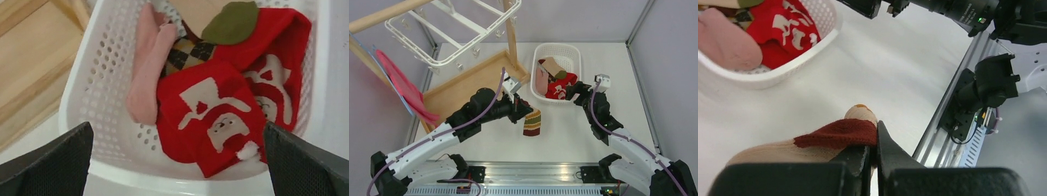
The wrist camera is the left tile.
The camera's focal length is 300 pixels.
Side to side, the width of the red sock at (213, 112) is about 10.9 centimeters.
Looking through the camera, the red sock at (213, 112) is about 27.8 centimeters away.
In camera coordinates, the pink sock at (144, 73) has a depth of 32.8 centimeters.
